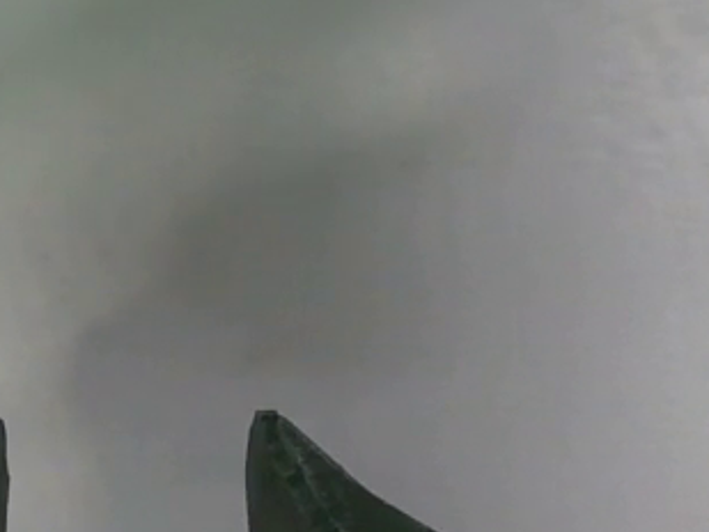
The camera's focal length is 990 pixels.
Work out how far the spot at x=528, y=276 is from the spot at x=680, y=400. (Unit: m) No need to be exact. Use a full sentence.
The Euclidean distance from the spot at x=528, y=276 to the spot at x=680, y=400 measures 0.03m.
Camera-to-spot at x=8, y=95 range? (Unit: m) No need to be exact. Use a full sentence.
The z-distance from the camera to the spot at x=8, y=95 is 0.16m.
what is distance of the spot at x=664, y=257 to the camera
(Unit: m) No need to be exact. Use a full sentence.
The z-distance from the camera to the spot at x=664, y=257 is 0.16m.
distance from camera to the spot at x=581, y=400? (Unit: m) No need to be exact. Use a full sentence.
In this image, the depth of the spot at x=581, y=400 is roughly 0.16m.
